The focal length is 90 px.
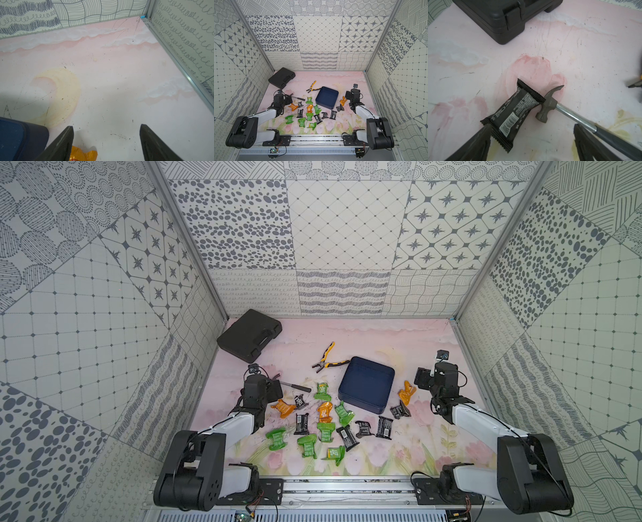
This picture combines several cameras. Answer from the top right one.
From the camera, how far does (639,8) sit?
0.336m

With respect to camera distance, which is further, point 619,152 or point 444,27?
point 444,27

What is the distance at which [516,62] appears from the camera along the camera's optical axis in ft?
0.581

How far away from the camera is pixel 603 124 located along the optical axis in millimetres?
151

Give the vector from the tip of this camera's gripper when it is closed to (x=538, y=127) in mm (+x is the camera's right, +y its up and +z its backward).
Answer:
(8, -18, -42)

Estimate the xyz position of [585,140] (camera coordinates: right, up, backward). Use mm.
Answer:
(43, -48, -79)

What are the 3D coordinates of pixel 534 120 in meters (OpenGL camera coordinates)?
(-0.002, -0.058, -0.141)

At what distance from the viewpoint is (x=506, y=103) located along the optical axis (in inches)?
5.19

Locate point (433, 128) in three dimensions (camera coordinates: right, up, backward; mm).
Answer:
(-140, -62, -122)

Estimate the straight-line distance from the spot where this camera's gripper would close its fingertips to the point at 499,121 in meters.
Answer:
0.049

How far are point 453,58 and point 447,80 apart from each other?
0.041 meters

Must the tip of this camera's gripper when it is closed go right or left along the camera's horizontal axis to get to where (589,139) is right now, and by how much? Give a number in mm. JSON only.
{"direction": "right", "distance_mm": 46}

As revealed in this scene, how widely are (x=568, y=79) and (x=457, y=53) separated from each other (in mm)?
221

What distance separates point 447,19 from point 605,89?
366 mm

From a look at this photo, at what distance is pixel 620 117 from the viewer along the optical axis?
16.0cm

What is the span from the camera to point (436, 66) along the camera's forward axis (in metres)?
0.154

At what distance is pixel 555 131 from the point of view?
13.9 centimetres

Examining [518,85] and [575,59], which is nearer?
[518,85]

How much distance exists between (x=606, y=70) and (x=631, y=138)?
0.116m

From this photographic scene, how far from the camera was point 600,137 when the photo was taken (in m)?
0.134

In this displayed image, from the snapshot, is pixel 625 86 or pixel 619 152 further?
pixel 625 86

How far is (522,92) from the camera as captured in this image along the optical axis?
12.6 centimetres

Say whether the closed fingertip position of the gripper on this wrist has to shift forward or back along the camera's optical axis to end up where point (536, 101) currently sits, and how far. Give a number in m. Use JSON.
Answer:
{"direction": "forward", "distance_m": 0.034}

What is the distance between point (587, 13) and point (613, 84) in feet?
0.705

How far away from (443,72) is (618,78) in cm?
33.5
